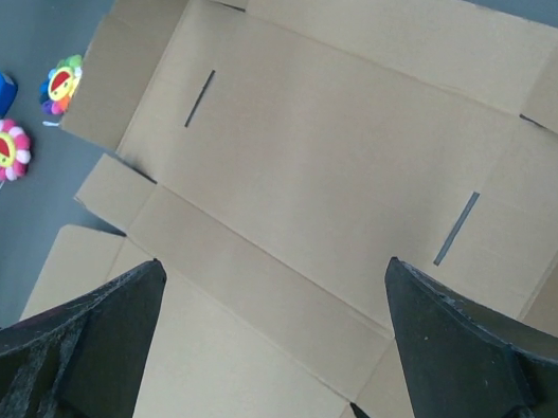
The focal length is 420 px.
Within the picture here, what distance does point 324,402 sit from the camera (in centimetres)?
31.8

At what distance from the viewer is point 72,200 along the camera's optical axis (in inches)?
17.56

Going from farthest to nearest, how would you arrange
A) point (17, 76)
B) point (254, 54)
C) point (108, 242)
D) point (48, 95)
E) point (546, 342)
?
point (17, 76), point (48, 95), point (108, 242), point (254, 54), point (546, 342)

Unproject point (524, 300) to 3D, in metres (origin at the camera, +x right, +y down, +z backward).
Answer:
(0.167, 0.062, -0.276)

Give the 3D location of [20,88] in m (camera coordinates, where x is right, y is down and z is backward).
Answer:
(-0.311, -0.145, -0.499)

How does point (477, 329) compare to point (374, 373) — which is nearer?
point (477, 329)

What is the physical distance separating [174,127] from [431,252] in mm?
261

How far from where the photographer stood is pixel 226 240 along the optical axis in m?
0.367

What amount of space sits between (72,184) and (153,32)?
0.182 m

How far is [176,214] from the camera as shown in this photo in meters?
0.391

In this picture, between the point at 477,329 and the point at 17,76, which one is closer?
the point at 477,329

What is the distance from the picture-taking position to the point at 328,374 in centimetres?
32.0

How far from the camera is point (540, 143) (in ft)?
0.931

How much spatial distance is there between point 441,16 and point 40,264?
460 millimetres

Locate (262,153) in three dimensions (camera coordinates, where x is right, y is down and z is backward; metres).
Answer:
(-0.015, -0.048, -0.365)

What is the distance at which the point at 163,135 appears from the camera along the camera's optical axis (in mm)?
408

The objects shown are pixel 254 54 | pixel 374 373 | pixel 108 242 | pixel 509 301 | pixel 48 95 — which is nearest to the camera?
pixel 509 301

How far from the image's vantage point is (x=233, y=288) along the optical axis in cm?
35.9

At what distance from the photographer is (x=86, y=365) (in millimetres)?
91

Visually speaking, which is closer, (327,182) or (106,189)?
(327,182)

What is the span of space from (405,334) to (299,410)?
0.756ft

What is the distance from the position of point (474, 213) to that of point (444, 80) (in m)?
0.104

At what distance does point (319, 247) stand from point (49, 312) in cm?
25.3
